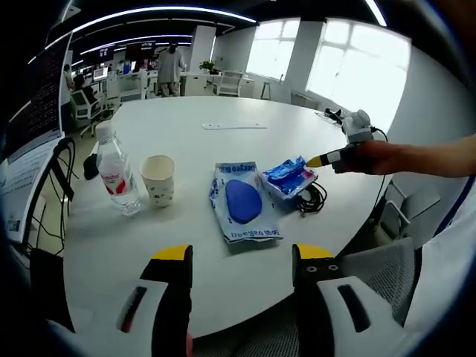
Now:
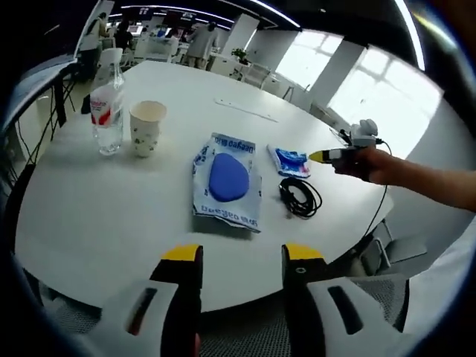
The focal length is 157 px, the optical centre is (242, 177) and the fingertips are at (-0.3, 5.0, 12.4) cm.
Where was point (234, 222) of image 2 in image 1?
[260, 237]
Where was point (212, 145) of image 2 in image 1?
[219, 176]
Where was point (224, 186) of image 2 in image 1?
[242, 209]
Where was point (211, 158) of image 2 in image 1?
[222, 188]
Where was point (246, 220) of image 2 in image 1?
[268, 232]
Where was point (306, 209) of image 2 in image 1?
[314, 204]
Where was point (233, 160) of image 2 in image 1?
[241, 183]
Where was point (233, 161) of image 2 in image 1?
[241, 184]
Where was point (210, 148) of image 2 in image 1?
[218, 179]
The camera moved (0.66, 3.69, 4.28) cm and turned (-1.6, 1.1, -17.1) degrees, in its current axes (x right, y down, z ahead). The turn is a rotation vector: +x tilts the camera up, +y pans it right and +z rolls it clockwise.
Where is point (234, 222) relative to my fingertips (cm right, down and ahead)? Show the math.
In image 1: (260, 237)
Lens distortion: too large to triangulate
Estimated depth: about 21.0 cm
Right of the camera = (x - centre x) * depth / focal length = (234 - 242) * 21.0 / 157 = -1.1 cm
Down from the camera = (y - centre y) * depth / focal length = (222 - 177) * 21.0 / 157 = 6.0 cm
Offset = (right, down, depth) - fingertips = (-1.1, 6.0, 21.0) - (-0.3, 5.0, 12.4) = (-0.8, 1.0, 8.6) cm
If I closed now, would that point be between the fingertips? no
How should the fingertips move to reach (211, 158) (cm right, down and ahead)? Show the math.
In image 1: (222, 188)
Lens distortion: small
Corrected for the turn = (222, 188) rotated by (1.6, -1.1, 17.1) degrees = (217, 177)
Parallax in y = 177 - 158 = 19 px
Pixels from centre = 177 - 177 = 0 px
Depth = (focal length * move down - pixels from centre * move ahead) / parallax = (157 * 3.69 - 0 * 4.28) / 19 = (579.33 - 0) / 19 = 579.33 / 19 = 30.5 cm
Right of the camera: about -6.2 cm
Down from the camera: about -3.8 cm
Offset = (right, down, depth) - fingertips = (-6.2, -3.8, 30.5) - (-0.3, 5.0, 12.4) = (-5.9, -8.8, 18.1) cm
If I closed now, would that point be between the fingertips? no
